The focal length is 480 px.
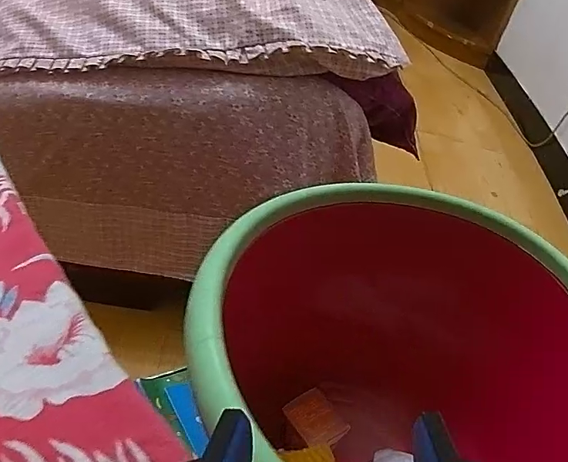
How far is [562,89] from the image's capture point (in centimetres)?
142.4

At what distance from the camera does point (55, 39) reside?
0.525 m

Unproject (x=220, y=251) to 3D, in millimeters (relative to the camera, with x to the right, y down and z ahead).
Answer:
(-31, 9, 226)

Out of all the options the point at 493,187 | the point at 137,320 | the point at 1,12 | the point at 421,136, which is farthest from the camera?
the point at 421,136

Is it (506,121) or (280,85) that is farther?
(506,121)

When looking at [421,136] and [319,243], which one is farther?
[421,136]

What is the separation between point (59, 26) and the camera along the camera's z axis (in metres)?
0.530

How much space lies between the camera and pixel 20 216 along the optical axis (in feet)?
0.694

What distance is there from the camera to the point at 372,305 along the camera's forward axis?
34.7 cm

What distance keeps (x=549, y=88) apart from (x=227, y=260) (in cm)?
172.0

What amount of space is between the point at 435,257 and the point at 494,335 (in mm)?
75

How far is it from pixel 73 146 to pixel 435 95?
1479 mm

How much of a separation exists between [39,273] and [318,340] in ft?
0.767

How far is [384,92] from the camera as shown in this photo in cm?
60.0

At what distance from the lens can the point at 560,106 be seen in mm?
1426

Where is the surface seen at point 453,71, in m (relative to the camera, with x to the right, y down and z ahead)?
(0.727, -0.732, 1.937)

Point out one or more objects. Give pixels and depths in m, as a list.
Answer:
- orange box (319,413): 0.390 m
- pink-quilted bed (76,0): 0.543 m

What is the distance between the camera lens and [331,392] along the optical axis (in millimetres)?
406
